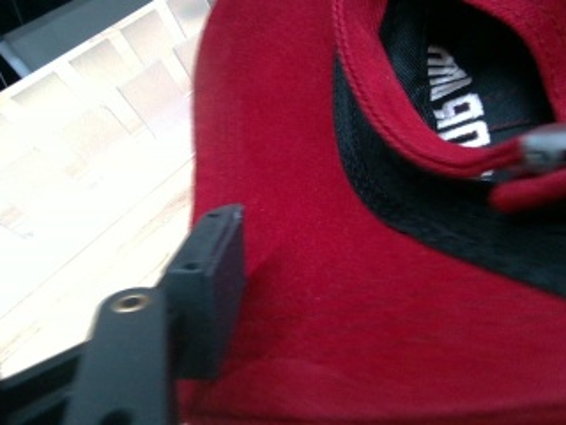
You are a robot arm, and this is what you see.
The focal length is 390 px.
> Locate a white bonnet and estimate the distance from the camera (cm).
No white bonnet in this image
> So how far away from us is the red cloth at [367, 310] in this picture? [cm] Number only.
9.0
